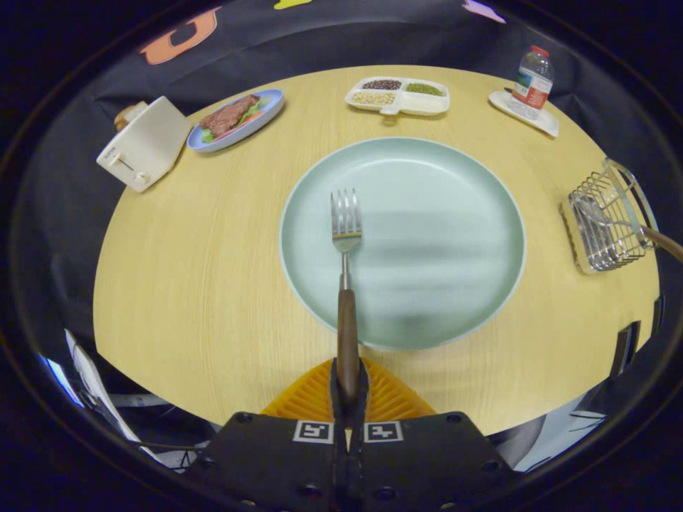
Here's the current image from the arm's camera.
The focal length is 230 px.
| distance camera to the steel fork seen at <346, 284> (millimetres) | 163 |
| the spot at <399, 188> depth (from camera) (millimetres) | 206 |
| measured depth of the spot at <495, 272> (millimetres) | 156 |
| Euclidean distance the steel fork seen at <346, 284> to the spot at <530, 171> (millimetres) | 279 |
| the spot at <241, 275> distance to camera (millimetres) | 213 |
| the spot at <421, 176>/the spot at <495, 305> closer to camera | spot at <495, 305> |
